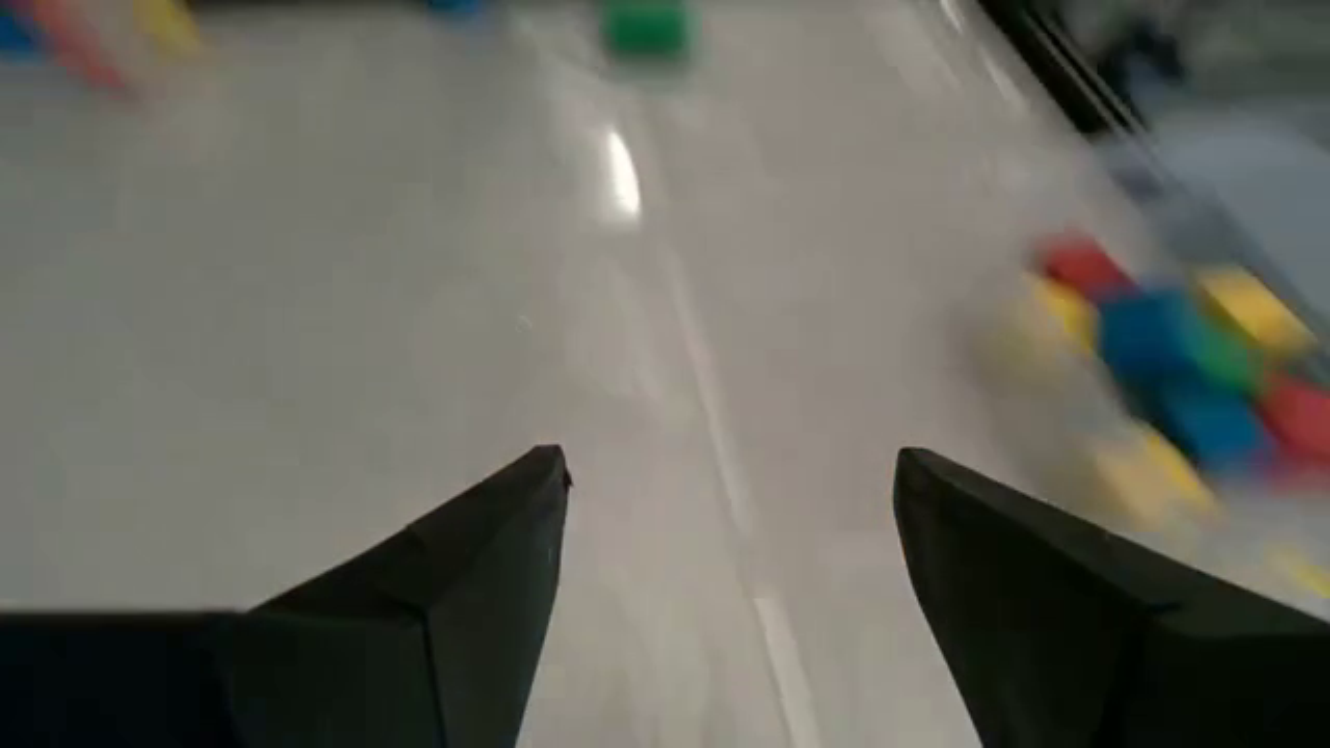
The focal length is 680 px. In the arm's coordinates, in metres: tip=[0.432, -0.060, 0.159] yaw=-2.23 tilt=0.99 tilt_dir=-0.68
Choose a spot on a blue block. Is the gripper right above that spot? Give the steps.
Blue block: at (1208, 418)
Spot straight below the gripper: (680, 687)
Gap right in the picture: about 0.207 m
Gap up in the picture: about 0.089 m
Picture right, in the arm's axes = (cos(yaw), sin(yaw)) = (cos(-2.23), sin(-2.23)) = (-0.612, -0.790)
Picture up, in the arm's axes = (-sin(yaw), cos(yaw)) = (0.790, -0.612)
Move = gap right * picture right + gap up * picture up = 0.207 * (-0.612, -0.790) + 0.089 * (0.790, -0.612) = (-0.056, -0.218) m
Goal = tip + move = (0.432, -0.060) + (-0.056, -0.218) = (0.376, -0.278) m
Length of the move = sqrt((-0.056)^2 + (-0.218)^2) = 0.225 m
Lined up (within 0.02 m)? 0.225 >= 0.02, so no
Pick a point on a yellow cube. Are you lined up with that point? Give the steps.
Yellow cube: at (1239, 298)
Spot straight below the gripper: (680, 687)
Gap right in the picture: about 0.248 m
Gap up in the picture: about 0.150 m
Picture right, in the arm's axes = (cos(yaw), sin(yaw)) = (cos(-2.23), sin(-2.23)) = (-0.612, -0.790)
Picture up, in the arm's axes = (-sin(yaw), cos(yaw)) = (0.790, -0.612)
Move = gap right * picture right + gap up * picture up = 0.248 * (-0.612, -0.790) + 0.150 * (0.790, -0.612) = (-0.033, -0.288) m
Goal = tip + move = (0.432, -0.060) + (-0.033, -0.288) = (0.399, -0.348) m
Length of the move = sqrt((-0.033)^2 + (-0.288)^2) = 0.290 m
Lined up (within 0.02 m)? 0.290 >= 0.02, so no
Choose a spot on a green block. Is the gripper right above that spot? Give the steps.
Green block: at (634, 34)
Spot straight below the gripper: (680, 687)
Gap right in the picture: about -0.024 m
Gap up in the picture: about 0.369 m
Picture right, in the arm's axes = (cos(yaw), sin(yaw)) = (cos(-2.23), sin(-2.23)) = (-0.612, -0.790)
Picture up, in the arm's axes = (-sin(yaw), cos(yaw)) = (0.790, -0.612)
Move = gap right * picture right + gap up * picture up = -0.024 * (-0.612, -0.790) + 0.369 * (0.790, -0.612) = (0.306, -0.207) m
Goal = tip + move = (0.432, -0.060) + (0.306, -0.207) = (0.738, -0.267) m
Length of the move = sqrt(0.306^2 + (-0.207)^2) = 0.369 m
Lined up (within 0.02 m)? 0.369 >= 0.02, so no
